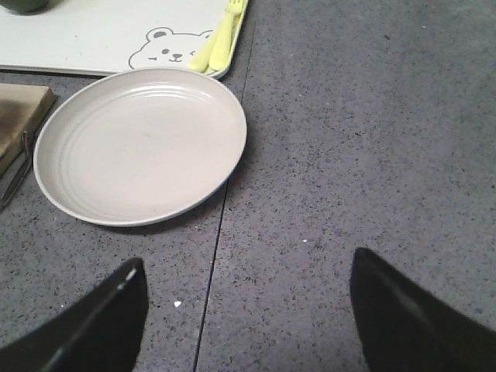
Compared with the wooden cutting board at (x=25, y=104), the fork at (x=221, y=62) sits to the right in the photo.
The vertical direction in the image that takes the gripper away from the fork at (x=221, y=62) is down.
